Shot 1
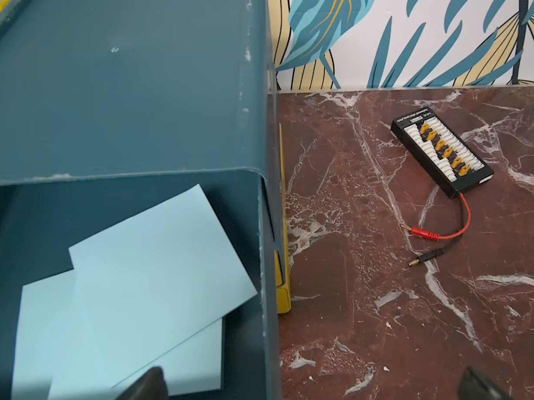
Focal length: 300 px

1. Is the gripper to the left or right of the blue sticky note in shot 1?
Right.
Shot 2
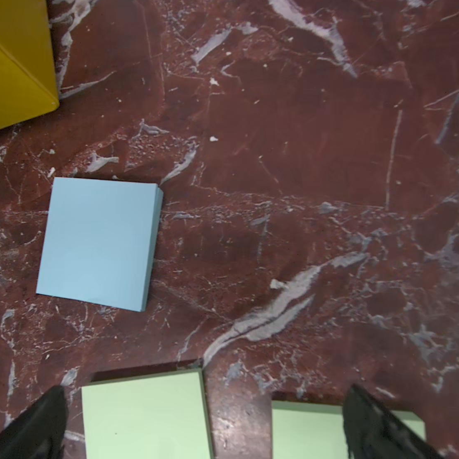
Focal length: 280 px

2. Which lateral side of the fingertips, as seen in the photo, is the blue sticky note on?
Left.
